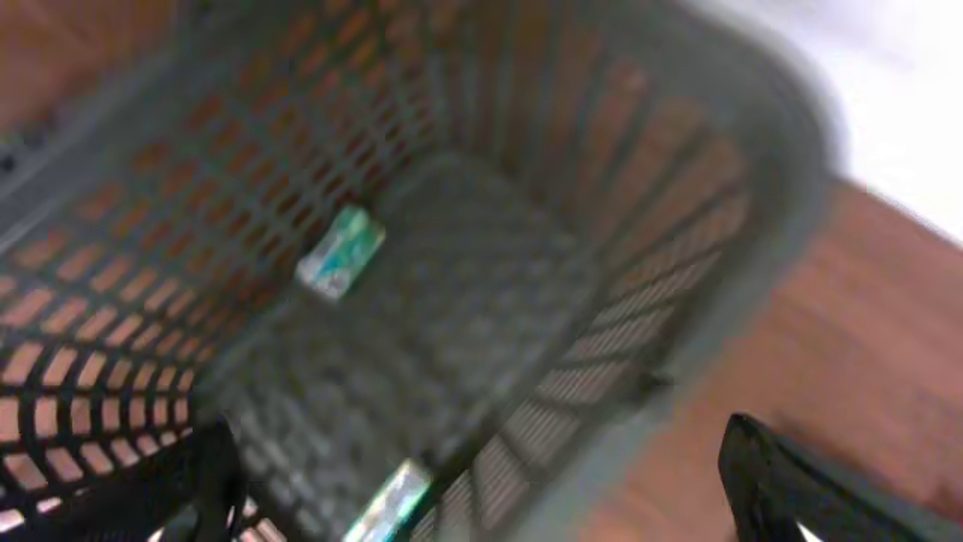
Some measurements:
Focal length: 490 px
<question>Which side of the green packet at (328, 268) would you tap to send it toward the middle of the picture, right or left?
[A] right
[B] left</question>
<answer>B</answer>
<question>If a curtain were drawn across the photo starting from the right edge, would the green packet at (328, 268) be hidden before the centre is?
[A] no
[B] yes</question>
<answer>A</answer>
